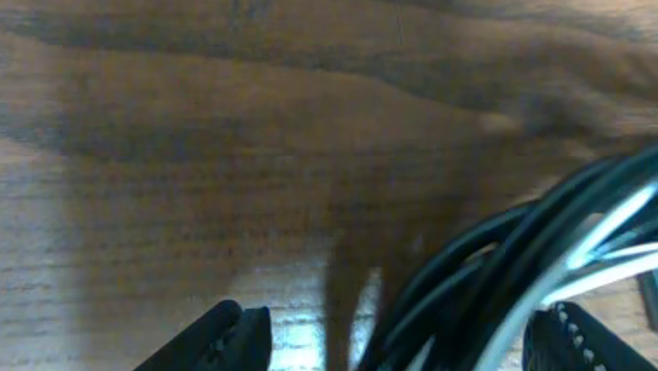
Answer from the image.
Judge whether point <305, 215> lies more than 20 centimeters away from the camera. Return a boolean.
false
